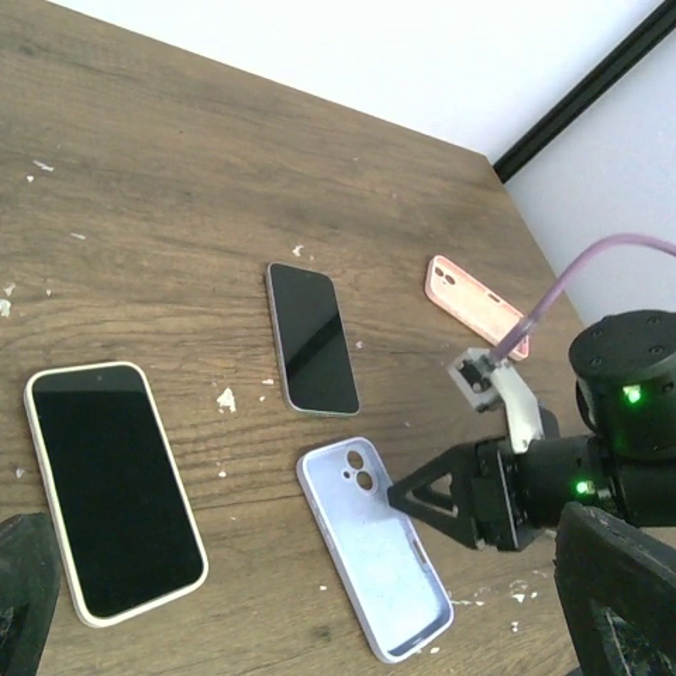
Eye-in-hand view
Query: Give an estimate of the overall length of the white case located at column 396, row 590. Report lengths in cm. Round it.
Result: It's about 15 cm long.
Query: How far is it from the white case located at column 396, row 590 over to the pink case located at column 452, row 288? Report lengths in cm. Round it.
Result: Close to 37 cm.
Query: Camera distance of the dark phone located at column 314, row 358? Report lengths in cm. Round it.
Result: 47 cm or so.
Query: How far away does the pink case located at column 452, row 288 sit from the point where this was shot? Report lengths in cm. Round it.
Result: 66 cm, roughly.
